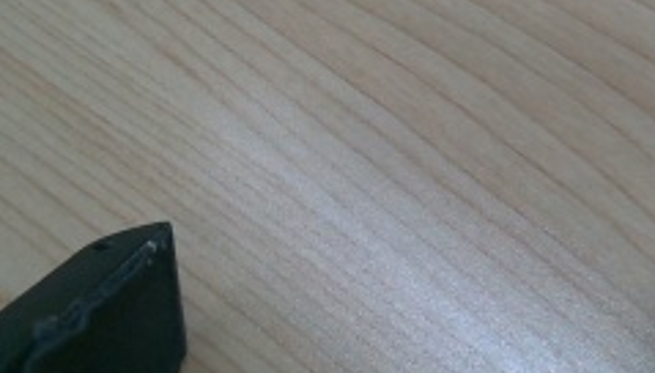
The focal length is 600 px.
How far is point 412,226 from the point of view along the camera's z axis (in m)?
0.107

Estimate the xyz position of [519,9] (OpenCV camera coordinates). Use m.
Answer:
(0.043, -0.039, 0.130)

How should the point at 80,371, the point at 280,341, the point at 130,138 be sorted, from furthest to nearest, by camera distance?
the point at 130,138 > the point at 280,341 > the point at 80,371

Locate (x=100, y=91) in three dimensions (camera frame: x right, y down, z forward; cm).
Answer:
(-4.6, -1.9, 13.1)

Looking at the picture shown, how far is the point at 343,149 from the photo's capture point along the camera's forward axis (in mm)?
117

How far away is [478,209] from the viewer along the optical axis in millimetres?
107

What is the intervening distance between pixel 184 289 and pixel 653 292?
8.1 cm

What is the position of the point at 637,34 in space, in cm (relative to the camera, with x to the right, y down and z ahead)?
(6.7, -3.3, 12.3)

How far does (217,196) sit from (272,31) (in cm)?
4.2

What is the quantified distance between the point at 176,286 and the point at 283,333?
0.022 meters

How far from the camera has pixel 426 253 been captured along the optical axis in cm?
10.4

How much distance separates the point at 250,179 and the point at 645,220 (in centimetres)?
7.4

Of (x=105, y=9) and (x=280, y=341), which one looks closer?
(x=280, y=341)

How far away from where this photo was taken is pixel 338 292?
4.05 inches

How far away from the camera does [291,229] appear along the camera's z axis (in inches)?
4.33

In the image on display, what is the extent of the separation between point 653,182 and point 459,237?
3.9 cm

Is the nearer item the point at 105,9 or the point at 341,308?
the point at 341,308

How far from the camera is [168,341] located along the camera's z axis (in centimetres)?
8.5

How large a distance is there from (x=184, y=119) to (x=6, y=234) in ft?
0.126

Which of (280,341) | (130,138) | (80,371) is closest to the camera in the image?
(80,371)

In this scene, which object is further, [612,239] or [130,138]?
[130,138]

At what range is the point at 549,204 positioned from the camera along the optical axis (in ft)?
0.348

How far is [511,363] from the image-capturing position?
0.093 meters
